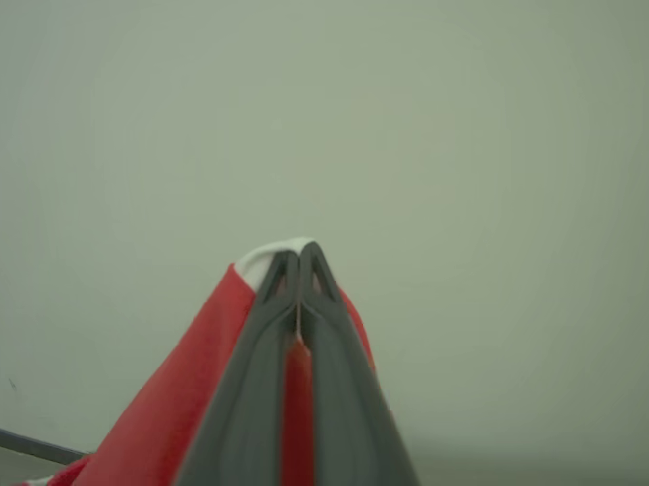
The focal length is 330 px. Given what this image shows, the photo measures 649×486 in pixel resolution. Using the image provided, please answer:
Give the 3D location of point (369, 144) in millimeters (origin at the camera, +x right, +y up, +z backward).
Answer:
(65, 145, -501)

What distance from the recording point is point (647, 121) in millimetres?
503

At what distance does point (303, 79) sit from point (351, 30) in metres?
0.09

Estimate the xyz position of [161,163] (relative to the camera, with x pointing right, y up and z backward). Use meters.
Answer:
(-0.258, 0.128, -0.501)

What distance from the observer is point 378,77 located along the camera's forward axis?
0.47 metres

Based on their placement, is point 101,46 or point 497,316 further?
point 497,316

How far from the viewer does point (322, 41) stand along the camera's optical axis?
45.8 centimetres

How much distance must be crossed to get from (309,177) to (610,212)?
45.1cm

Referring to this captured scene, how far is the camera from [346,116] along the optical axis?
489mm

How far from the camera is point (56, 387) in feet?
2.00

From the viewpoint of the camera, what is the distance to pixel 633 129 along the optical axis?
1.660 ft

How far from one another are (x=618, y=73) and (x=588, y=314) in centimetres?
35.9

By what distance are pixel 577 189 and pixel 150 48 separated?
0.66 metres

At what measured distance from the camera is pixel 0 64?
44.9 centimetres

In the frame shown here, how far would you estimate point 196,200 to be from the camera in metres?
0.52

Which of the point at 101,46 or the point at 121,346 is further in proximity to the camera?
the point at 121,346

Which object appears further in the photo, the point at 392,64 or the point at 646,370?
the point at 646,370

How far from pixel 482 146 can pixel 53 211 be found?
0.70 meters

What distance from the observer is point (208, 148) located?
0.50 m

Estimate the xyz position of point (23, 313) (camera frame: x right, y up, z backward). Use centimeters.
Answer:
(-57.7, -13.7, -56.8)

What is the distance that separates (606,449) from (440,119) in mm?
673
